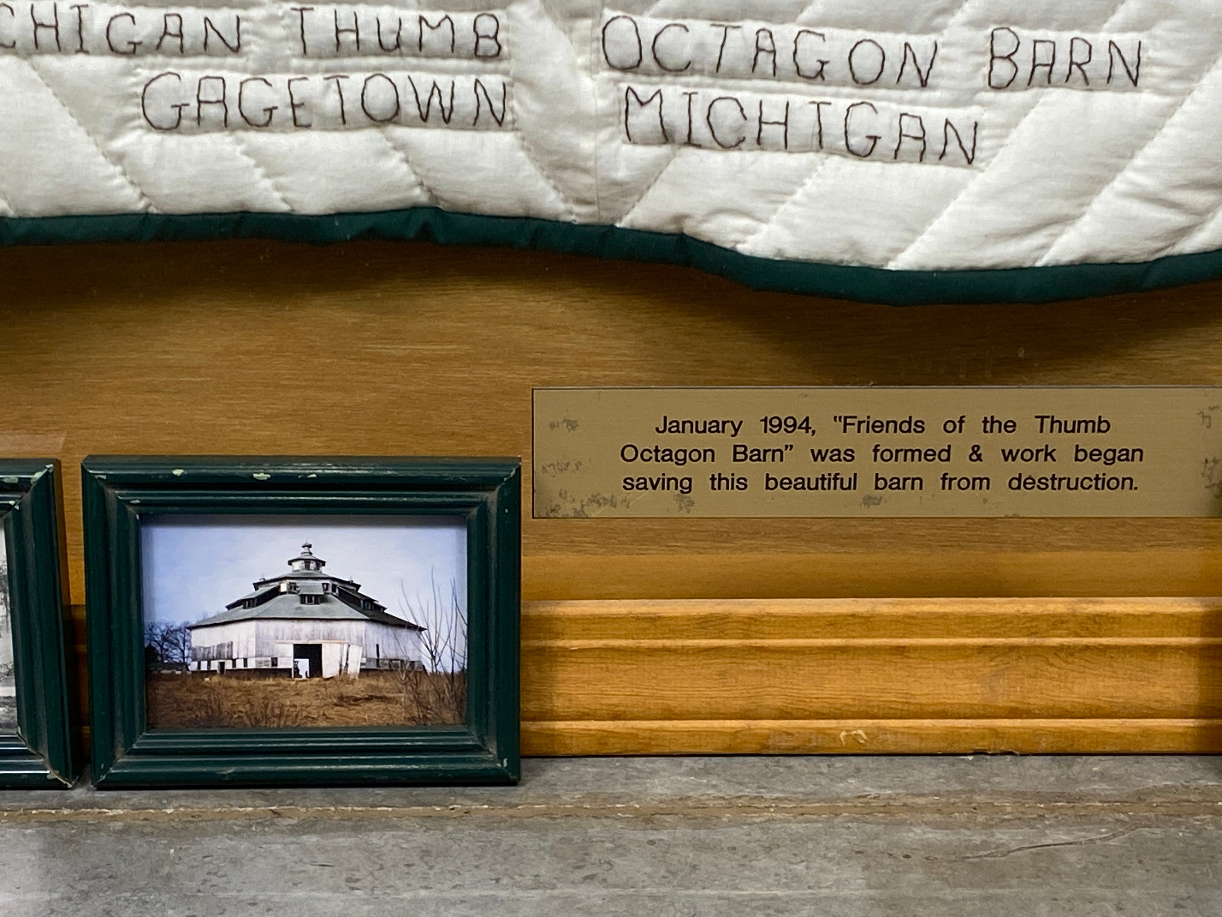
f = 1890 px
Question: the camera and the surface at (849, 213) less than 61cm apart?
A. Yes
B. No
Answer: B

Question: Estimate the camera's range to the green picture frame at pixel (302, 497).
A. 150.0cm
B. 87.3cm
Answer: B

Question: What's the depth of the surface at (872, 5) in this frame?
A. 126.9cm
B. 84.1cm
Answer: B

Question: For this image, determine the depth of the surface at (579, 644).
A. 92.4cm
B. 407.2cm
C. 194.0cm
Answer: A

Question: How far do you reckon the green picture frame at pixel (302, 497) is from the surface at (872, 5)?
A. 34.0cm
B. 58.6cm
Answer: A

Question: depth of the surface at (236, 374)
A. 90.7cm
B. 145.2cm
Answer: A

